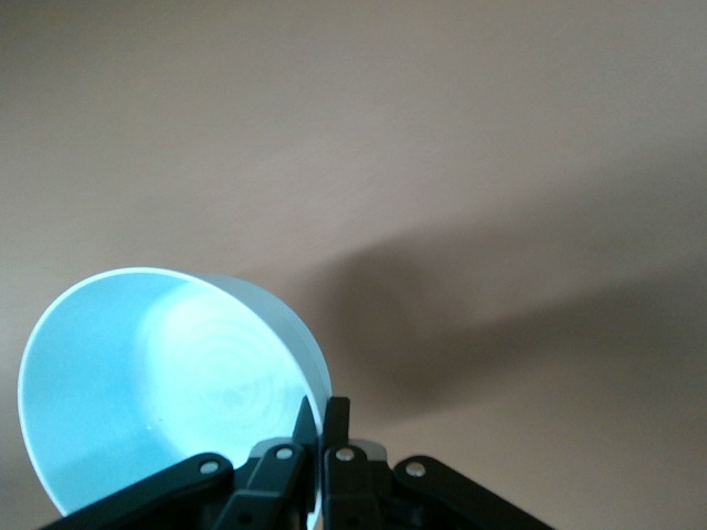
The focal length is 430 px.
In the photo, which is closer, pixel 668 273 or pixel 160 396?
pixel 160 396

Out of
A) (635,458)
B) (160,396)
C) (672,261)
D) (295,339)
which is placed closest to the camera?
(295,339)

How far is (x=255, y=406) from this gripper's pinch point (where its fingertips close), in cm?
3.9

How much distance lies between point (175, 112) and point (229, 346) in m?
0.20

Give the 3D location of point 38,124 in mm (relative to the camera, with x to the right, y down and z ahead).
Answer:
(-246, -110, 328)

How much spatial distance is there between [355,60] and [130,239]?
210mm

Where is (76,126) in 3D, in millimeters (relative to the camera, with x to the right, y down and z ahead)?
(-211, -106, 320)

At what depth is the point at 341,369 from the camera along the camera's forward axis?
29.8cm

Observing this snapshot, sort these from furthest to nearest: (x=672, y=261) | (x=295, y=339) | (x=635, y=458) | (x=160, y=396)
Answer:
(x=635, y=458), (x=672, y=261), (x=160, y=396), (x=295, y=339)

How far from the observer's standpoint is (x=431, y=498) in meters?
0.10

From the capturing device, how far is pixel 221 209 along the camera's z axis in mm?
301

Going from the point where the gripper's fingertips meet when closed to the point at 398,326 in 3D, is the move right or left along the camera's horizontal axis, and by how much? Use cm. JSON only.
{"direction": "right", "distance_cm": 3.9}

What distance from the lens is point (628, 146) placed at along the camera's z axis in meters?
0.24

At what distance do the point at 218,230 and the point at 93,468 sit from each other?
17.4cm

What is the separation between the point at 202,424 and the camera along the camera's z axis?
189 mm

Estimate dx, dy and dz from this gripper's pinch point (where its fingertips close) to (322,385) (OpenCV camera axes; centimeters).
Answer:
(-0.1, -1.7, -1.2)

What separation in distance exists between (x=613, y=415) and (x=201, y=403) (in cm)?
23.9

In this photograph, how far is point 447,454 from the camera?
0.29m

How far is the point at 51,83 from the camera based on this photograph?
319 millimetres

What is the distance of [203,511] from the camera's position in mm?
105

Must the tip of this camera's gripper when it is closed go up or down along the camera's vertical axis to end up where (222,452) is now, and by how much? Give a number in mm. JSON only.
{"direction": "down", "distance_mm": 22}

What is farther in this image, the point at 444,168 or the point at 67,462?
the point at 444,168

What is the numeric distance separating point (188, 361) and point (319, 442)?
8.3 centimetres

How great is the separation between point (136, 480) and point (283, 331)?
0.10 meters

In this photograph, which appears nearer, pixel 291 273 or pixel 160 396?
pixel 160 396

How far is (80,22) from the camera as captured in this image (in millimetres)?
306

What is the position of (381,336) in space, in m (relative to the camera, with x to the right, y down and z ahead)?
(0.017, 0.047, 0.287)
